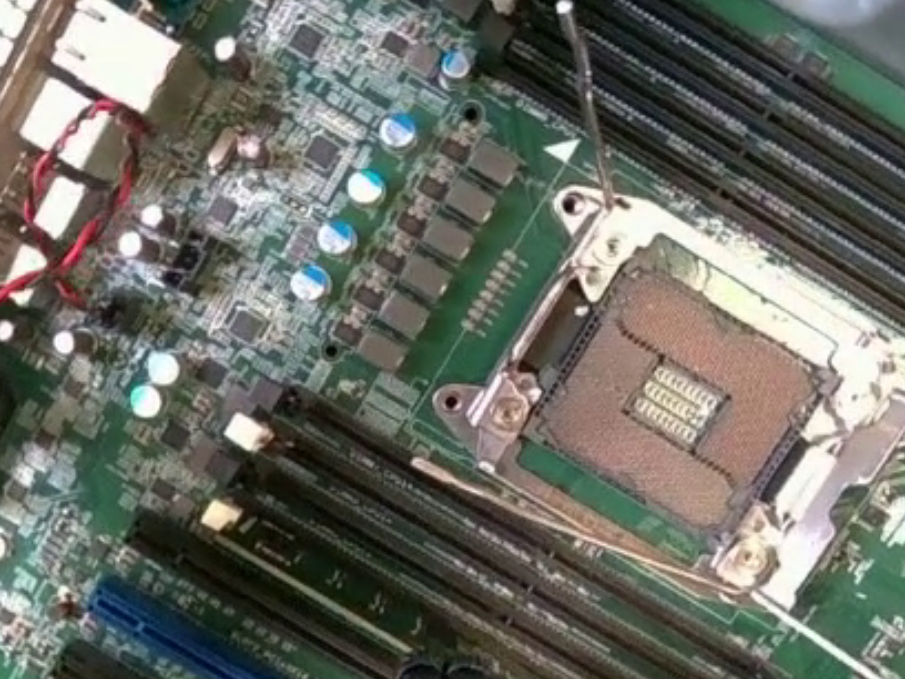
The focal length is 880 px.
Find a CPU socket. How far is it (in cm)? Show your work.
Location: (682, 393)
Opposite edges: (624, 493), (771, 253)
Apparent size = √((771 − 624)² + (493 − 253)²) = 281 px
Real size ≈ 6.8 cm
Distance from the camera = focal length × real size ÷ apparent size = 880 × 6.8 ÷ 281 = 21.3 cm
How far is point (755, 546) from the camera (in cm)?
21.3
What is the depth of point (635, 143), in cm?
20.6
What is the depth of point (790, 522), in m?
0.21
